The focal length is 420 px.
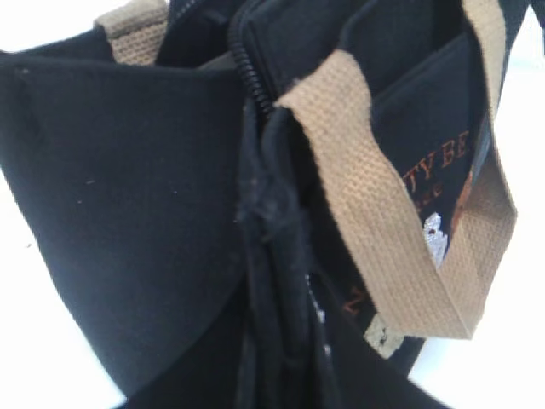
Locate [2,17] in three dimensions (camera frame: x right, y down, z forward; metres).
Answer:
(-0.297, -0.191, 0.457)

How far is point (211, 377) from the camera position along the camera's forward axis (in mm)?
69

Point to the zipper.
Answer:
[252, 77]

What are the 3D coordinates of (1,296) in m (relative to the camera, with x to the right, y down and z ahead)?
(-0.165, 0.063, 0.254)

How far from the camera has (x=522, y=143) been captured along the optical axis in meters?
0.288

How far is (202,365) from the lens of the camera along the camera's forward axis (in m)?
0.072

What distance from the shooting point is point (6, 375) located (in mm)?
227

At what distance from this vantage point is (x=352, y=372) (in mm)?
71

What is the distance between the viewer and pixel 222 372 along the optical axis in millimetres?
70

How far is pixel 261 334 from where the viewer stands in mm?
84

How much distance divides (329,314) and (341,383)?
2.4cm

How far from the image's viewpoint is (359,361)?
74mm

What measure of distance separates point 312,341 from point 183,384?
1.05 inches
